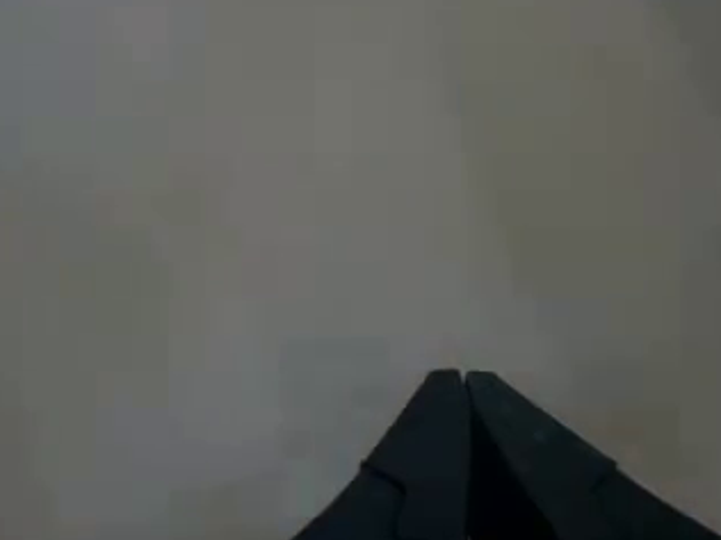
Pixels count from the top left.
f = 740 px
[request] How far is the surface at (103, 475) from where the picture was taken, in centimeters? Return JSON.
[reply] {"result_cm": 12.4}
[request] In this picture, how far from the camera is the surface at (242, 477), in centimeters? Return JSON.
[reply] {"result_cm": 12.0}
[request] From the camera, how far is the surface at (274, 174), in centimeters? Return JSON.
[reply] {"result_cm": 13.5}
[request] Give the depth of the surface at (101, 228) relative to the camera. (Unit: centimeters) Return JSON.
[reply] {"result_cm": 13.7}
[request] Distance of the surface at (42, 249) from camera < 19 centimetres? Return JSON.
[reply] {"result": true}
